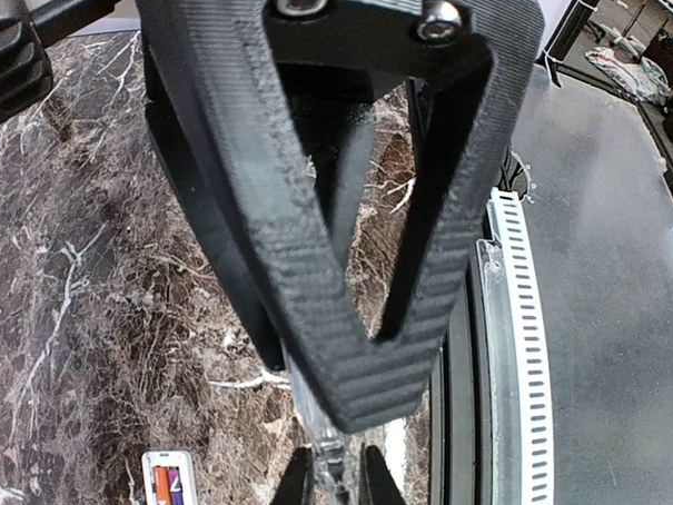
Operator: Depth of point (52,333) from the viewer? No need to be exact.
Robot: 0.27 metres
Operator: Tell me the depth offset from point (72,396) to point (593,279). No need to be exact.
Robot: 0.12 metres
Operator: What is the depth value of point (1,305)? No need to be exact.
Robot: 0.27 metres
Operator: Tell me: point (625,198) or point (429,142), which is nearer the camera?
Robot: point (429,142)
Operator: Determine the distance from point (239,240) to point (52,333). No need to be exact.
Robot: 0.33 metres
Operator: How far off is point (239,240) from whoever took this picture? No need to be exact.
Robot: 0.05 metres
Operator: Q: distance between point (1,305) and point (72,396)? No need to be exact.
Robot: 0.13 metres
Operator: Not the pixel distance, the real one: how far is point (593,279) from point (429,142)? No need to be exact.
Robot: 0.42 metres
